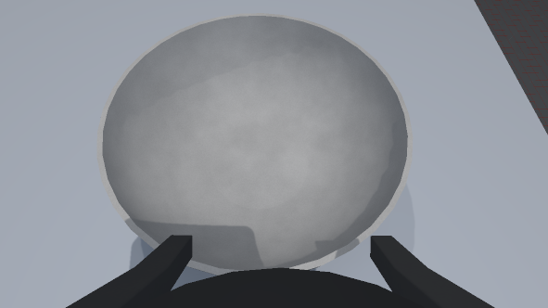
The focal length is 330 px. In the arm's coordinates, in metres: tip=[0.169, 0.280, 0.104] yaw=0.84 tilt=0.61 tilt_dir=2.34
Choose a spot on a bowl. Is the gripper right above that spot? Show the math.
Bowl: at (255, 143)
Spot straight below the gripper: (277, 269)
Offset right in the picture ≈ -0.016 m
Offset up in the picture ≈ 0.102 m
Picture right, in the arm's axes = (cos(yaw), sin(yaw)) = (cos(0.84), sin(0.84)) = (0.667, 0.745)
Picture up, in the arm's axes = (-sin(yaw), cos(yaw)) = (-0.745, 0.667)
Move = offset right × picture right + offset up × picture up = -0.016 × (0.667, 0.745) + 0.102 × (-0.745, 0.667) = (-0.087, 0.056) m
New position = tip + move = (0.169, 0.280) + (-0.087, 0.056) = (0.082, 0.336) m
Distance to move = √((-0.087)² + 0.056²) = 0.103 m
Lined up (within 0.02 m)? 0.103 ≥ 0.02, so no
